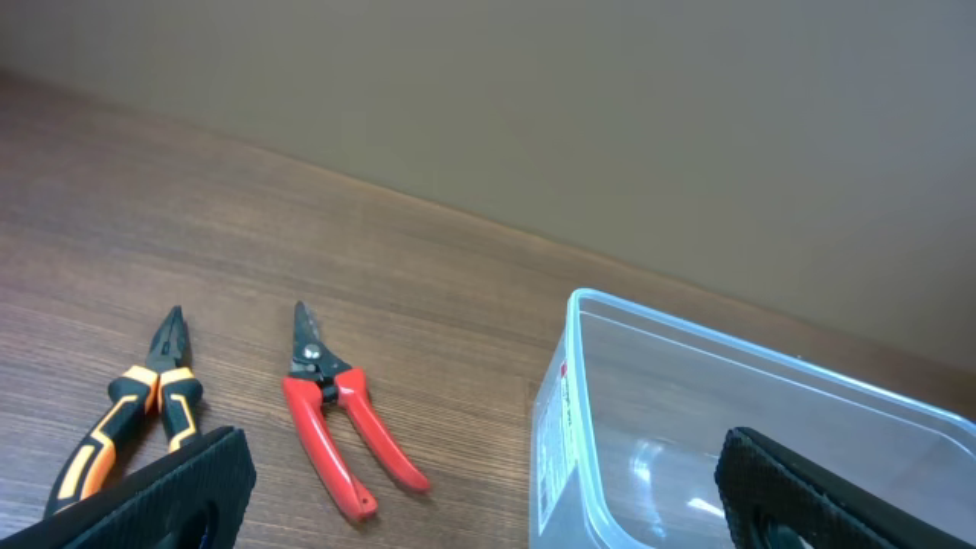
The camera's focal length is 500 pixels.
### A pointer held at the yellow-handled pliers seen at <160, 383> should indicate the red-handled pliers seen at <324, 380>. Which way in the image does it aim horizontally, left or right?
right

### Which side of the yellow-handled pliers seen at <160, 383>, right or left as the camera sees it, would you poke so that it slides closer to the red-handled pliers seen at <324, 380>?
left

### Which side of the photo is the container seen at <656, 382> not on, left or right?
left

